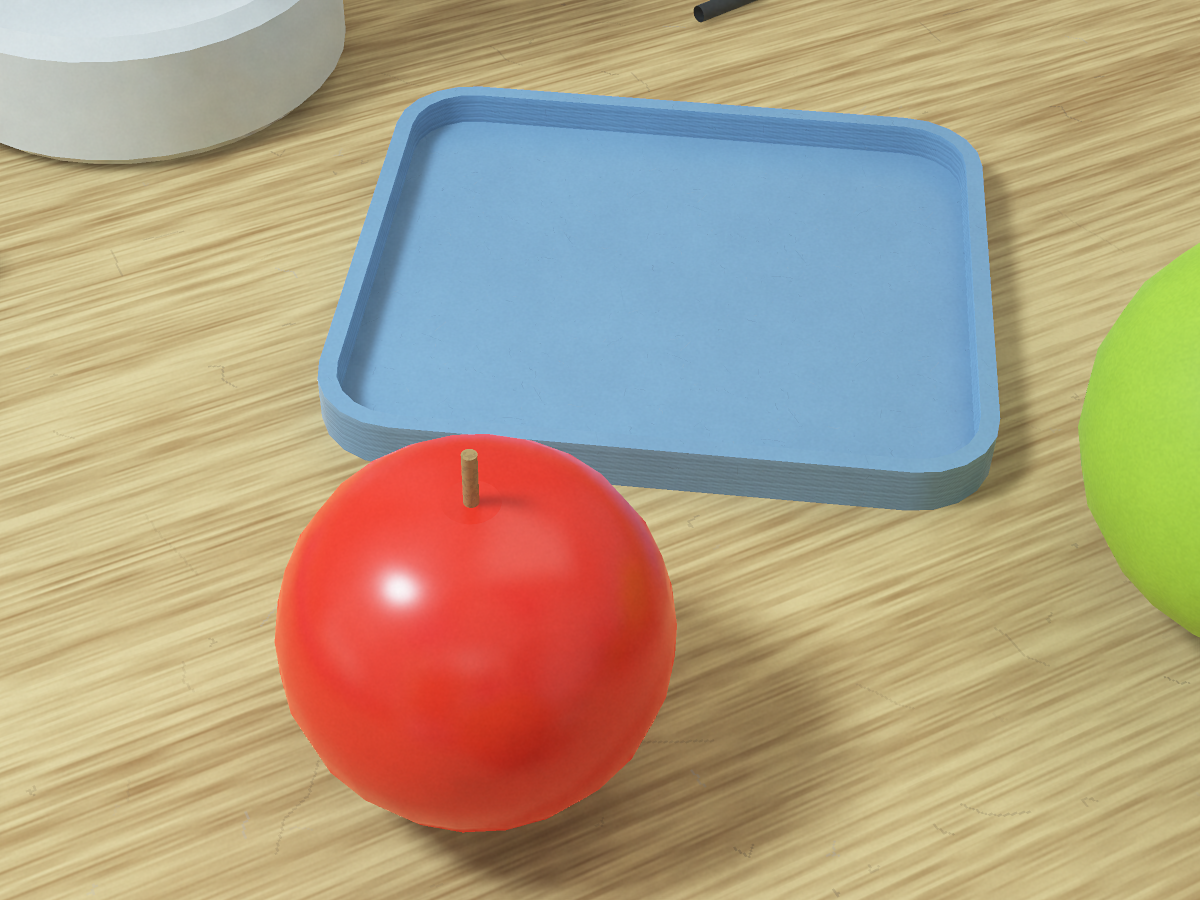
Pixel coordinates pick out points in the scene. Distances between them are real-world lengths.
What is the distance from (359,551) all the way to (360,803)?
0.057m

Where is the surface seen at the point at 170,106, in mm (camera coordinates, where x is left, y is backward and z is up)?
(101, -432, 81)

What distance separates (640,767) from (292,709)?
0.064 m

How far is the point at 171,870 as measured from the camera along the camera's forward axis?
0.304 meters

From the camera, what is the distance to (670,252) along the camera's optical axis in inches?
16.48

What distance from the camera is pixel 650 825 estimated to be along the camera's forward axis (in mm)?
312

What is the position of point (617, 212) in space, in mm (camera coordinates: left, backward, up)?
(-4, -429, 55)

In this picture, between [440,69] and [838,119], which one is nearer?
[838,119]

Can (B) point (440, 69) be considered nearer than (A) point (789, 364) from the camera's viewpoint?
No

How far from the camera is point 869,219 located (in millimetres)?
429

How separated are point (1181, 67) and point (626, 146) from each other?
0.152 m

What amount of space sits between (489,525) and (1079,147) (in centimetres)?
23.9

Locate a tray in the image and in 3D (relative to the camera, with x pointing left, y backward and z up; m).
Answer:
(676, 296), at (-0.017, -0.408, 0.034)

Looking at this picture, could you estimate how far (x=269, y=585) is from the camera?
0.349 meters

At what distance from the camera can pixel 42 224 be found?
1.402ft

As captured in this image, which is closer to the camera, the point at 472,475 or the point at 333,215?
the point at 472,475

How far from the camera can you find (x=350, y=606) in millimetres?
277

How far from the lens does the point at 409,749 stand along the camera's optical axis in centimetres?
27.6
